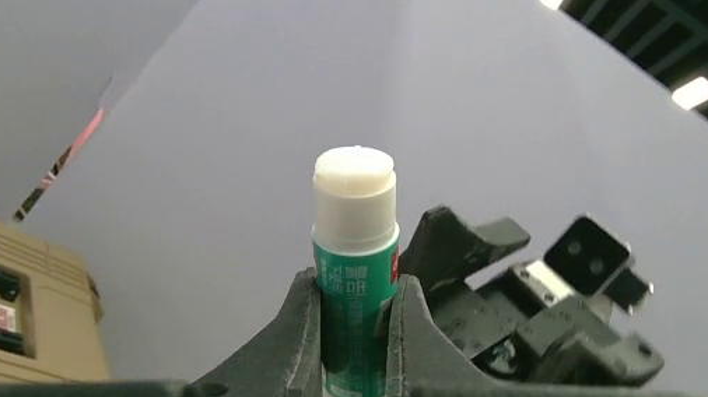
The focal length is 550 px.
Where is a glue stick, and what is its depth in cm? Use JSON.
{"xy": [354, 179], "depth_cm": 11.1}
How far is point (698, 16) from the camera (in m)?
2.358
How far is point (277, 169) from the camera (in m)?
0.834
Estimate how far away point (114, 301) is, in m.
0.849
